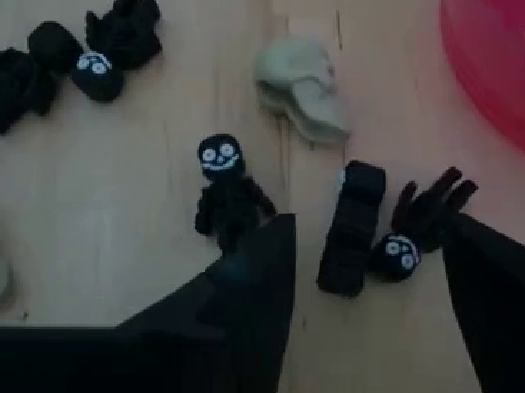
<question>If air were blown at the black bat trinket from the photo's middle outward, which way would the black bat trinket be pushed, right or left?
a: left b: right</question>
<answer>b</answer>
<question>To keep the black bat trinket in view, which half of the photo should you cover, the left or right?
a: right b: left</question>
<answer>b</answer>
